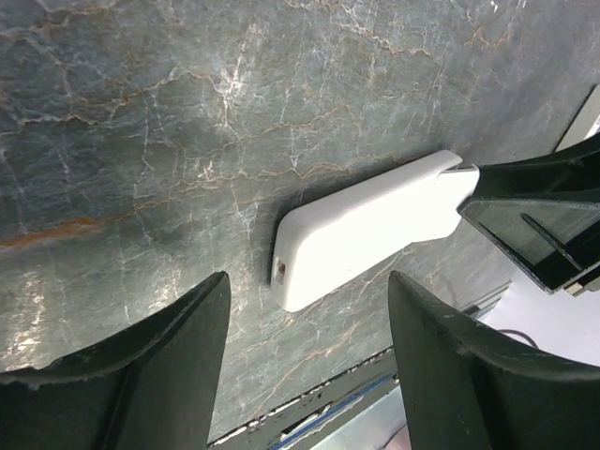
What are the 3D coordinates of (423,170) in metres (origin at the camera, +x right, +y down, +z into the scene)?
(0.065, -0.029, 0.213)

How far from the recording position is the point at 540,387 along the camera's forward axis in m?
0.05

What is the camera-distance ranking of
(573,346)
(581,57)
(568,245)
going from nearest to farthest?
(568,245)
(581,57)
(573,346)

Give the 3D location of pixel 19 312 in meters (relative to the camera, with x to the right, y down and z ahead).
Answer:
(-0.080, 0.025, 0.117)

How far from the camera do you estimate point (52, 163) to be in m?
0.10

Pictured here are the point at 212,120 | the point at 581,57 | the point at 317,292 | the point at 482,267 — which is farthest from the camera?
the point at 482,267

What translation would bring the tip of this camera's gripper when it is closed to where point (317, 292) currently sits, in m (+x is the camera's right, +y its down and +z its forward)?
(0.006, 0.013, 0.047)

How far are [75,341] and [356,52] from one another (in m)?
0.14

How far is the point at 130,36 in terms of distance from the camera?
0.10 m

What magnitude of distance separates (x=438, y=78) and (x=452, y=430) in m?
0.17

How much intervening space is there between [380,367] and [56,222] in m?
0.40

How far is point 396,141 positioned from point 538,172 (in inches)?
4.55

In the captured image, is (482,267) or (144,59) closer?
(144,59)

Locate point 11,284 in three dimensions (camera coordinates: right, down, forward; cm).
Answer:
(-7.8, 1.6, 11.1)

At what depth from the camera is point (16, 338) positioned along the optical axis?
4.78 inches

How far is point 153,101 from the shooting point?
109 millimetres

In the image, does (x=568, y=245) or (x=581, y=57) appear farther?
(x=581, y=57)

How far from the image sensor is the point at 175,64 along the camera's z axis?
108mm

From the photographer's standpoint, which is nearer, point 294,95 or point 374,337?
point 294,95

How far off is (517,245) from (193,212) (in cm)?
20.0

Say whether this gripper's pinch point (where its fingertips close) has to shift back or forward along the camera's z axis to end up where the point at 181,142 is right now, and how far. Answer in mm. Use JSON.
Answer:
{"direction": "back", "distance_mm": 27}

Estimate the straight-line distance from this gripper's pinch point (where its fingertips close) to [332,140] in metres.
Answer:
0.06

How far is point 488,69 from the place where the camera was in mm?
227

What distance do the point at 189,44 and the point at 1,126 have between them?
48 millimetres

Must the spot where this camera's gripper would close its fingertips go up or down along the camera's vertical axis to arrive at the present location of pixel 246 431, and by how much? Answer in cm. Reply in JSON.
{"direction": "down", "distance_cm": 12.6}

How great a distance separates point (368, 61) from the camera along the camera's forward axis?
0.515 feet

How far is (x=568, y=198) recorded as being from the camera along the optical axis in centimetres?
22.0
